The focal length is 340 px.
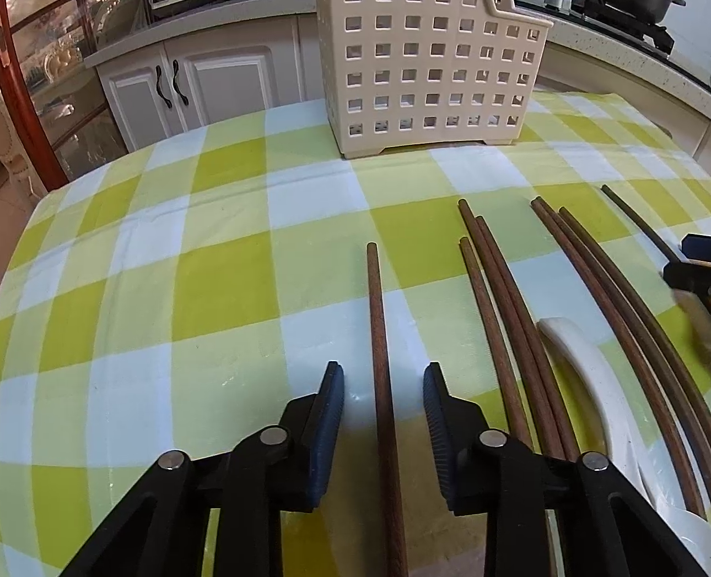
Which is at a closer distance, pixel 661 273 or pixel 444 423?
pixel 444 423

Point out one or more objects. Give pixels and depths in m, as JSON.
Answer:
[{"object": "basket", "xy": [426, 60], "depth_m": 0.166}]

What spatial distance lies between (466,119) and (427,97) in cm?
3.5

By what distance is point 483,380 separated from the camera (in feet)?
0.41

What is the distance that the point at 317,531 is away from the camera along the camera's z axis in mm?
96

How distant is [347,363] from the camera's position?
0.13m

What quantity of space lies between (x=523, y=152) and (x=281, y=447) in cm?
25.3

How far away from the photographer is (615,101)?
331mm

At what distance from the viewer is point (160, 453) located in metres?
0.11

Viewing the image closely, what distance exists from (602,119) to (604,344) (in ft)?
1.05

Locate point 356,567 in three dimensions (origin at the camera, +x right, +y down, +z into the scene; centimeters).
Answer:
(-0.2, 9.6, 8.8)

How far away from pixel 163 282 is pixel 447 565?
0.608 feet

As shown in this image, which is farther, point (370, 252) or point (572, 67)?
point (572, 67)

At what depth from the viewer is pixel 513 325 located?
0.447 feet

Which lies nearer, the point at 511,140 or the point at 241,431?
the point at 241,431

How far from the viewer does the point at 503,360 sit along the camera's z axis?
0.13 m

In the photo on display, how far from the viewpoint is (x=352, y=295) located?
154 millimetres

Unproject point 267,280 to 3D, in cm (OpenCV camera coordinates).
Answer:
(-4.3, -0.4, 16.1)
